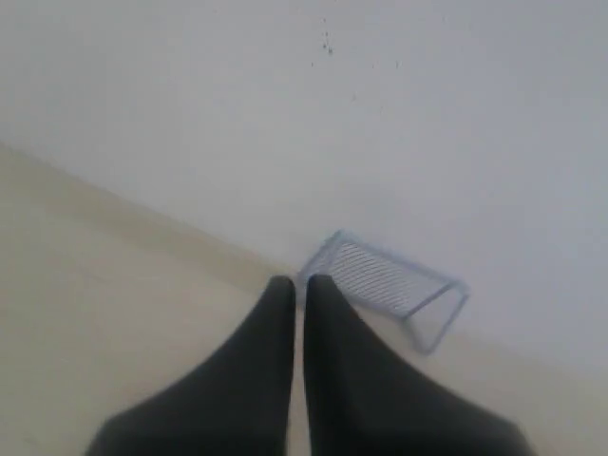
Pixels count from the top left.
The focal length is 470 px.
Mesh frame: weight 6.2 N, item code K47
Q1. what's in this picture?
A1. A blurry, tilted view past two dark gripper fingers toward a pale blue-grey frame with mesh, sitting on a beige surface near a plain light wall.

Q2. what is distance of point (41,112) to the camera
Round it. Reply in plain English.
A2. Point (41,112) has a depth from the camera of 24 inches.

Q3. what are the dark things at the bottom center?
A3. gripper fingers

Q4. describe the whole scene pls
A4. The view is tilted and a bit blurry, with a plain pale wall over a mostly bare beige surface. A light blue-grey open frame with a mesh panel sits right of center. Two dark gripper fingers come up from the bottom edge.

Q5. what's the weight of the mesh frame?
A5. The mesh frame's weight is 6.2 N.

Q6. More than 50 inches between the camera and the goal at (390,284)?
A6. no

Q7. Does the gap between the lens and point (130,101) exceed 51 inches?
A7. no

Q8. How far does point (505,55) lie from the point of view of this shot? Round it. Reply in plain English.
A8. Measured from the camera, point (505,55) is 25 inches away.

